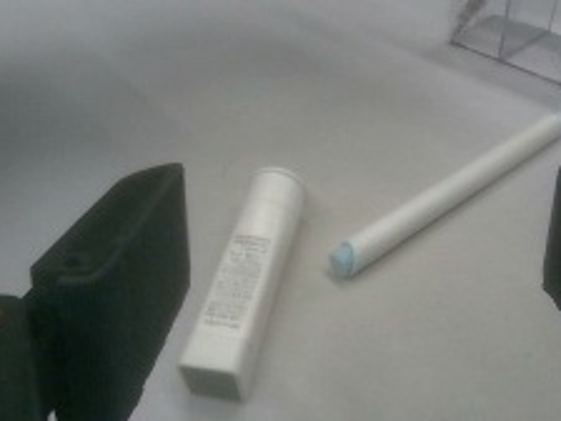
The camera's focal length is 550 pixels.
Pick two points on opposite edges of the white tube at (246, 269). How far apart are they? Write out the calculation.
Real span ≈ 8.8 cm
Edges: (209, 394), (277, 169)
Span in pixels = √((277 - 209)² + (394 - 169)²) = 235 px
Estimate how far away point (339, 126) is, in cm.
29.0
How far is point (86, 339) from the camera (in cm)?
6.6
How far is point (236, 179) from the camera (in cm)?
26.1
